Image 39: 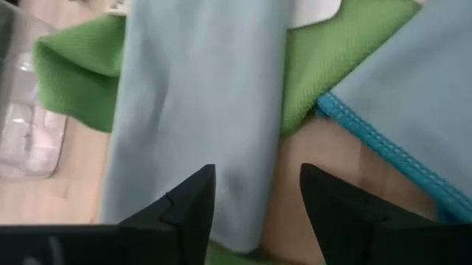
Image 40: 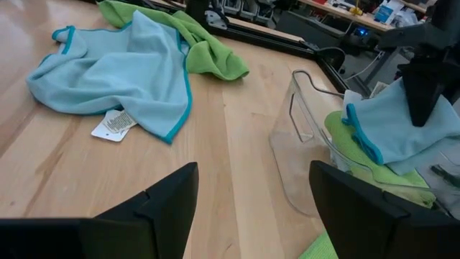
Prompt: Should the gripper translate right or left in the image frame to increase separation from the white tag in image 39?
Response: left

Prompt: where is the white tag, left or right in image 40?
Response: left

